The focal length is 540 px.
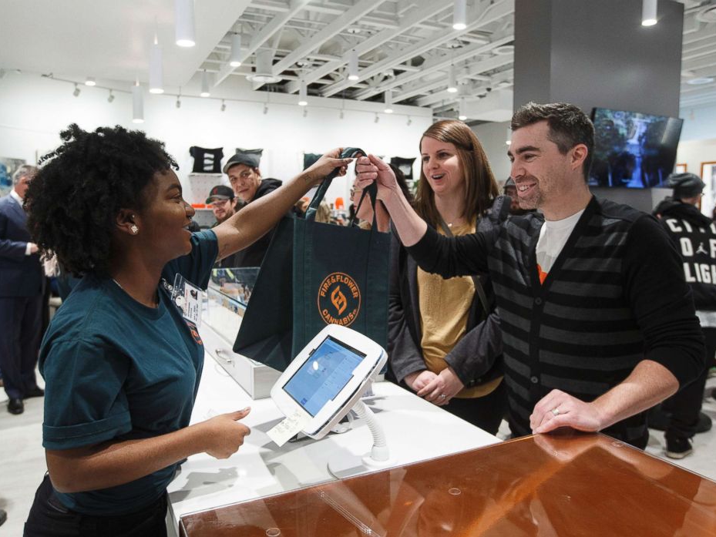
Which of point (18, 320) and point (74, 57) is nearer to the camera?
point (18, 320)

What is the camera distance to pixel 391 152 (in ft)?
39.0

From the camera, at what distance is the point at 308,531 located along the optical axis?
732 millimetres

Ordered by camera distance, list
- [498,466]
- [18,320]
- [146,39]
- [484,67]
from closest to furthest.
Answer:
1. [498,466]
2. [18,320]
3. [146,39]
4. [484,67]

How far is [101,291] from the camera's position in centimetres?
103

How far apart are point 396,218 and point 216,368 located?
37.1 inches

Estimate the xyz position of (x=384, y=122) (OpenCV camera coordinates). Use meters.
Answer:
(0.59, -3.21, 11.82)

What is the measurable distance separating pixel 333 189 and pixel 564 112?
939cm

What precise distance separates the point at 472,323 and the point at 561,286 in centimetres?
50

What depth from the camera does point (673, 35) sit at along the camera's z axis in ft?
17.1

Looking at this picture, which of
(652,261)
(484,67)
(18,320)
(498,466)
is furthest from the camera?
(484,67)

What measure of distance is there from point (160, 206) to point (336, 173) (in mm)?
540

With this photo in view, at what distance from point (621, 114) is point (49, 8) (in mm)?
5436

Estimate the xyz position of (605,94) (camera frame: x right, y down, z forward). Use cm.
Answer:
(222, -156, 485)

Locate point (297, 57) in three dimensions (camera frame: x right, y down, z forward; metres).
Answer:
(-0.90, -3.17, 8.08)

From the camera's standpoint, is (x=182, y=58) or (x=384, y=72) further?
(x=384, y=72)

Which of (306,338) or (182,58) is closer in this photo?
(306,338)

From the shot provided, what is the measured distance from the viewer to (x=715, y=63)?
8983 mm

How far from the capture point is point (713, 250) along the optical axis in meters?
3.86

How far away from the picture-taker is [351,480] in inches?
34.6

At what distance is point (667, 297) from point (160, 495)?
122 cm

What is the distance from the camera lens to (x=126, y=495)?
1059mm

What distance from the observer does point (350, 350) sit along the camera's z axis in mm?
1156
